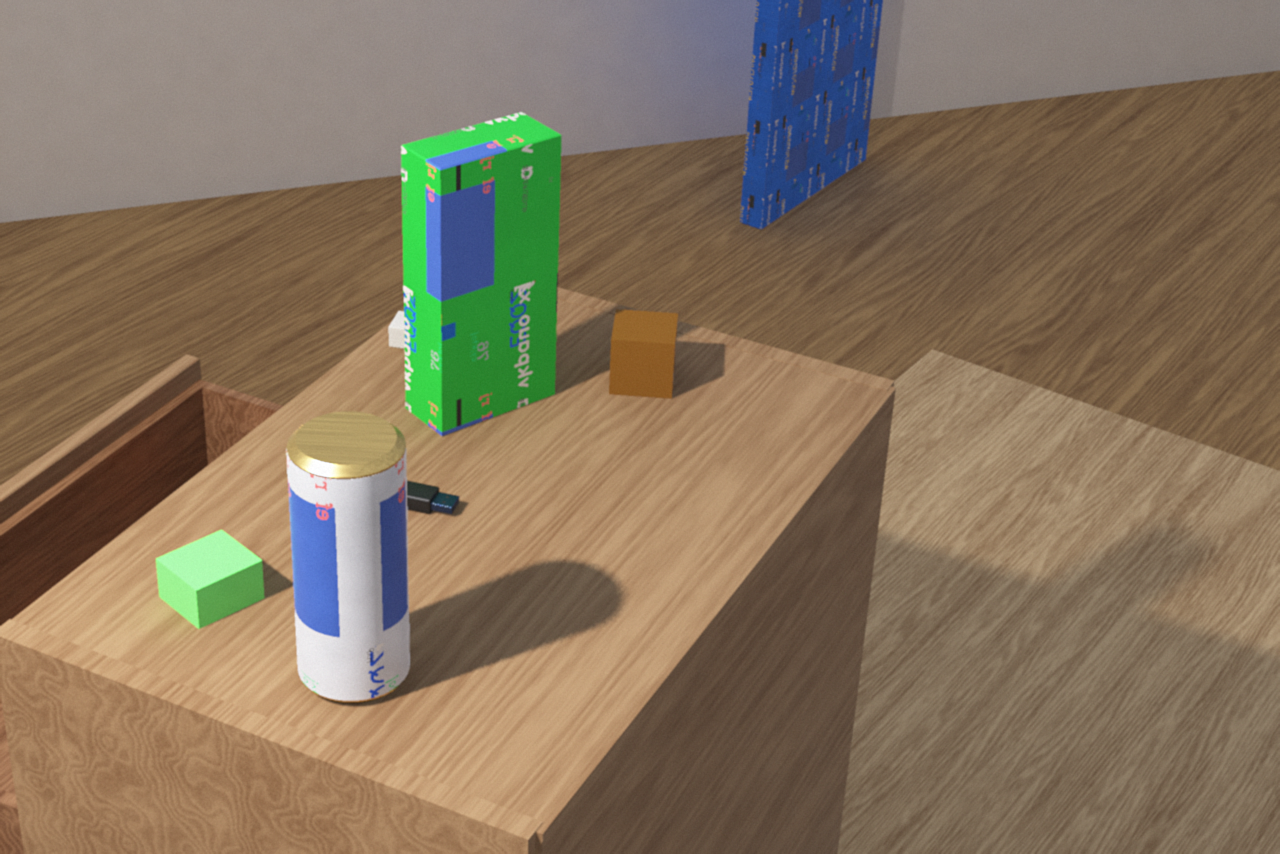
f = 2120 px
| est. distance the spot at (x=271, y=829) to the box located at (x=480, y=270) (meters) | 0.331 |
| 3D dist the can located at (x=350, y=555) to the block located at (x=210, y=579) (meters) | 0.121 |
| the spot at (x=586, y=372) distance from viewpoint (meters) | 1.270 |
